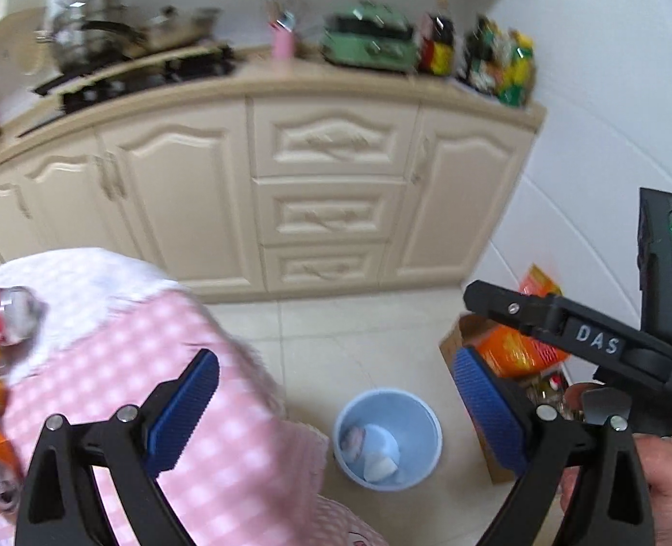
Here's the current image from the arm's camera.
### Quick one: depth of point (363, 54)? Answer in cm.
61cm

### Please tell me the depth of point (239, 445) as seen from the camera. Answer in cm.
16cm

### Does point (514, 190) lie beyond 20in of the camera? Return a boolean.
true

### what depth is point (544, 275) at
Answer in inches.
28in

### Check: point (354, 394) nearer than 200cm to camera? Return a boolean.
true

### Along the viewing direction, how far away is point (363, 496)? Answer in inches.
27in

